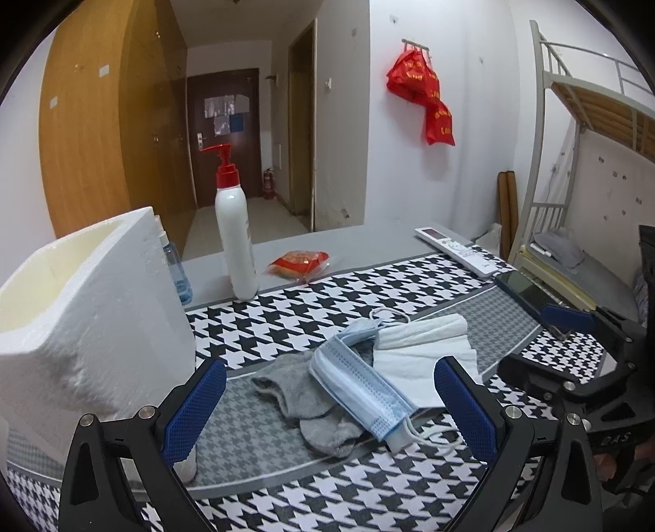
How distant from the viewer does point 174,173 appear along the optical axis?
6.405ft

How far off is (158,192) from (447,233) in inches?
72.85

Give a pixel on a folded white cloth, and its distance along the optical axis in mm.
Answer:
(422, 352), 239 mm

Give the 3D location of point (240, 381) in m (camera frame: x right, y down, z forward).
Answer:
(-0.086, 0.094, 0.220)

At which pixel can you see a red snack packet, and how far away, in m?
(299, 264), 0.359 m

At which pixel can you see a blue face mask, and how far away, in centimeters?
(360, 385), 17.7 centimeters

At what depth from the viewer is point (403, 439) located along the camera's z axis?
0.162 meters

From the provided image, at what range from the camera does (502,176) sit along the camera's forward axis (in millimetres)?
1661

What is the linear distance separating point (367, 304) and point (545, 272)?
1.294 meters

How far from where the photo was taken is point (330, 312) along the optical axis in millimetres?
308

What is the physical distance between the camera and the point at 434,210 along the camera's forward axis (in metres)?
1.575

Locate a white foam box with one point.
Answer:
(82, 311)

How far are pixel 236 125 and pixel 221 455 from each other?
379.2 cm

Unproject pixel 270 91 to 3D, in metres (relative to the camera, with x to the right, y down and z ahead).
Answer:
(-0.818, -2.701, 2.683)

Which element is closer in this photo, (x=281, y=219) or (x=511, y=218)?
(x=511, y=218)

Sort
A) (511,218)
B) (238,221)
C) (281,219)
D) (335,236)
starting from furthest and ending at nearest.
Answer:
(281,219) → (511,218) → (335,236) → (238,221)

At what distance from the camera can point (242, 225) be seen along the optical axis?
275 millimetres

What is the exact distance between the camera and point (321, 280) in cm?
36.1

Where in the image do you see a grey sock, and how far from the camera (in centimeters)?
(303, 393), 19.6 centimeters

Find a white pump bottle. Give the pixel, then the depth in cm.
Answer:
(236,242), 27.7 cm

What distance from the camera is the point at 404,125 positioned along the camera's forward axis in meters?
1.167

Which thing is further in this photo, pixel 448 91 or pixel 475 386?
pixel 448 91

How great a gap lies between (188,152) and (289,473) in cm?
380.7
